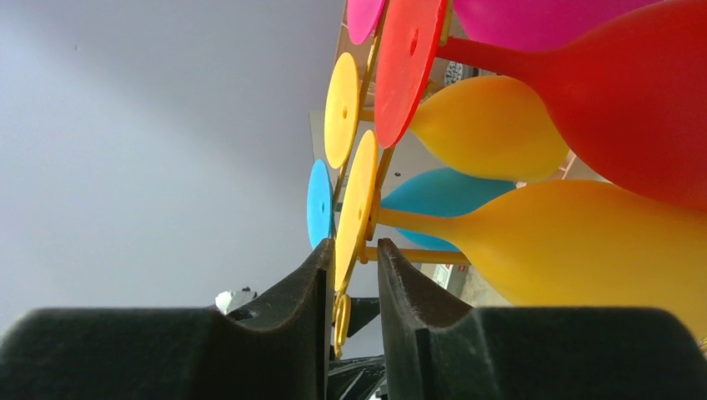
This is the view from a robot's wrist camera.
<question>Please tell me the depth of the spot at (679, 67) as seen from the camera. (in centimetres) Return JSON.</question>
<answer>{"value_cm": 11.8}</answer>
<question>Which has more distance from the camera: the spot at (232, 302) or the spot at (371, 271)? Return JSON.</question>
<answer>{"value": "spot at (371, 271)"}</answer>
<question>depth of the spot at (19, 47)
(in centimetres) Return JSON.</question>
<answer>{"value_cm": 58.1}</answer>
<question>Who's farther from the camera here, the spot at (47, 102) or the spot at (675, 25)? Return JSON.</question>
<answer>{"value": "spot at (47, 102)"}</answer>
